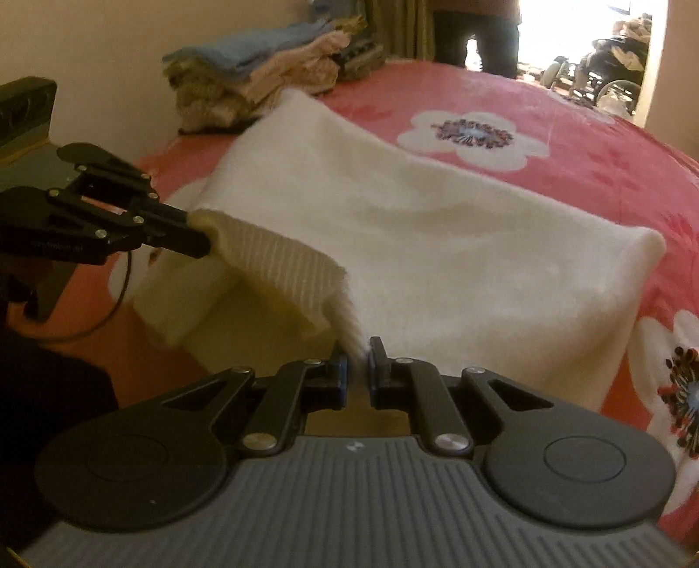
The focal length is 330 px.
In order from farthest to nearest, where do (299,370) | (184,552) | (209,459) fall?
(299,370), (209,459), (184,552)

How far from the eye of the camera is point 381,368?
97mm

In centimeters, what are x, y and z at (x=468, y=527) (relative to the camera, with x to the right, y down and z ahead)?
(1.7, 3.5, 3.9)

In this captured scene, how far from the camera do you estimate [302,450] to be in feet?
0.191

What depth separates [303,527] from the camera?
0.131 feet

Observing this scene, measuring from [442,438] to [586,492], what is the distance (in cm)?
3.2

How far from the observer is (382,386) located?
9.1 cm

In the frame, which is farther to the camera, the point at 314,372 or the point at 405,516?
the point at 314,372

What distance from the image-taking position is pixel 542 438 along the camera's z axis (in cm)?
5.6

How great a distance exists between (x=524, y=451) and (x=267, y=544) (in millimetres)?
49

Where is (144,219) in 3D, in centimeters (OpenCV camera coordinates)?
(-16.0, -6.0, 19.9)

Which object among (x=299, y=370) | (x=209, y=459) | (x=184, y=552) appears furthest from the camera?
(x=299, y=370)

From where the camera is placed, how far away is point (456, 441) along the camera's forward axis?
0.060 meters

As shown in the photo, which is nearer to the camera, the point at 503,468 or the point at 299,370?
the point at 503,468

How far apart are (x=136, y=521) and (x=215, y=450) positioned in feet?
0.074

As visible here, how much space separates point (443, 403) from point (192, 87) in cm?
61.7

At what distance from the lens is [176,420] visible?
6.1cm

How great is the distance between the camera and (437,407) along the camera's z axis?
72mm

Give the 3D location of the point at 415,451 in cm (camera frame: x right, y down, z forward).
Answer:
(1.1, 3.0, 5.8)

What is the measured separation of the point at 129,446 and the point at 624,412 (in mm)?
303

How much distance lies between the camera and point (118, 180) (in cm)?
20.0

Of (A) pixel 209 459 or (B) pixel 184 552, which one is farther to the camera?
(A) pixel 209 459

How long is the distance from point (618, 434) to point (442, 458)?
1.69 inches
